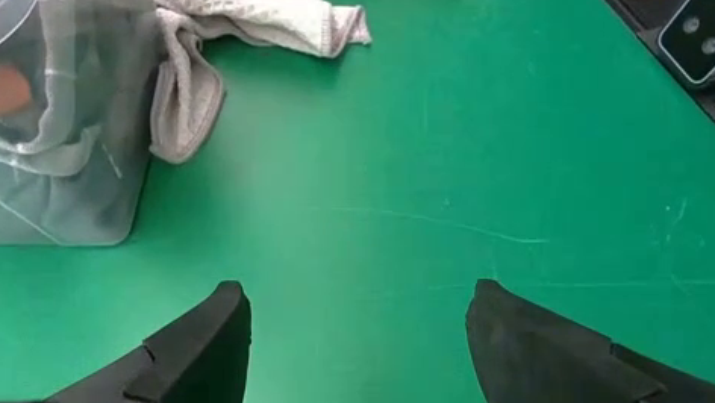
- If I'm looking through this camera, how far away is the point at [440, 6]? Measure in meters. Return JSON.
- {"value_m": 0.373}
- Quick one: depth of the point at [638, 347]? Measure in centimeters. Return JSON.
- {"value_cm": 24.2}
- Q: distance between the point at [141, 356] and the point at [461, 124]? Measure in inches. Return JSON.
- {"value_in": 10.8}
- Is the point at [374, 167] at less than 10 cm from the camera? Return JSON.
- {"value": false}
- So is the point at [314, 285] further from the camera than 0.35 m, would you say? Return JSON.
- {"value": false}
